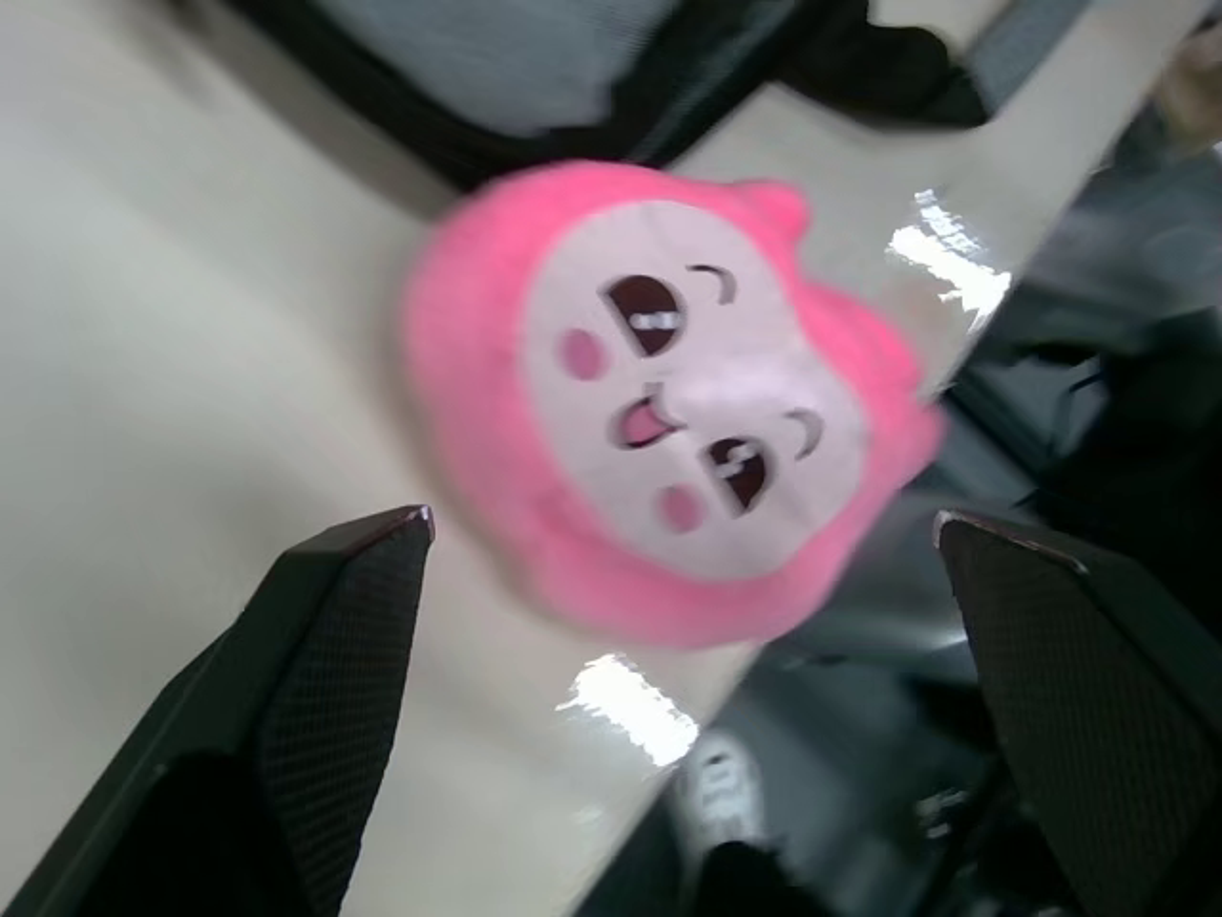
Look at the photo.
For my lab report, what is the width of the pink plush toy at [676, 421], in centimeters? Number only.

9

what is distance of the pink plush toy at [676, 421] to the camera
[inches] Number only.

6

